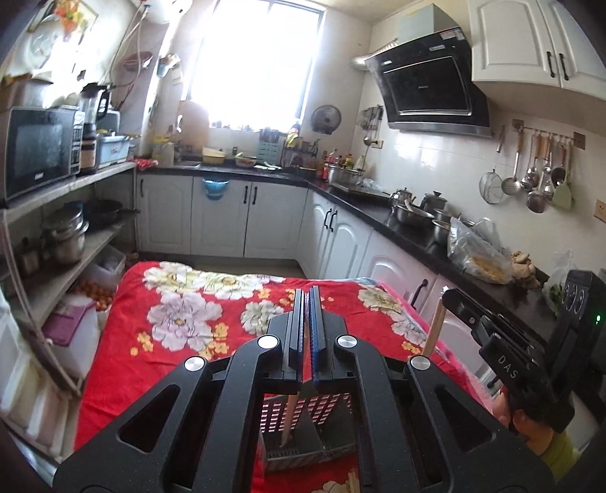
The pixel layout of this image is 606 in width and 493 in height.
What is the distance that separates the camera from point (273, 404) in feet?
0.71

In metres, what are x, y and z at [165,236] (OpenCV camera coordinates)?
(-0.993, -0.041, 1.489)

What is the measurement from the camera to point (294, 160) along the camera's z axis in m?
2.00

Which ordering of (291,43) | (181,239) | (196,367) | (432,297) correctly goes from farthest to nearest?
(291,43) > (181,239) > (432,297) > (196,367)

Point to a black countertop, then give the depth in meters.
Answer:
[417,235], 0.800 meters

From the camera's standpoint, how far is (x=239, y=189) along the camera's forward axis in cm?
153.1

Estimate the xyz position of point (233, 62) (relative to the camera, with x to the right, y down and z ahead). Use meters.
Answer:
(-0.653, -1.690, 1.644)

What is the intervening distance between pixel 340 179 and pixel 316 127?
77.6 cm

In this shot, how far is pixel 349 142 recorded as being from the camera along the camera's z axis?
2.15 metres

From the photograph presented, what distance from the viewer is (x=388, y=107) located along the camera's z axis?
145.7 centimetres

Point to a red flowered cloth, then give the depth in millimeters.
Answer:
(197, 311), 453 millimeters

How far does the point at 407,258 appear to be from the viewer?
2.528 feet

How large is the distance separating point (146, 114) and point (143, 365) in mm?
1873

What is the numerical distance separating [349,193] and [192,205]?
103.8 centimetres

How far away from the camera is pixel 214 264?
64.88 inches

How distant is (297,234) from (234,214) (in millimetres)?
504

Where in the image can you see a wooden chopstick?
(289, 421)

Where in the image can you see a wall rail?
[548, 133]

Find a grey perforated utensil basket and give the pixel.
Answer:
(303, 451)

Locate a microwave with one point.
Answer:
(38,152)

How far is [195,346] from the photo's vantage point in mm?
378

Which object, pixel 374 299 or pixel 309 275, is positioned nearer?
pixel 374 299

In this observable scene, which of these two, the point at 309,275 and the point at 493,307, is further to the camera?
the point at 309,275
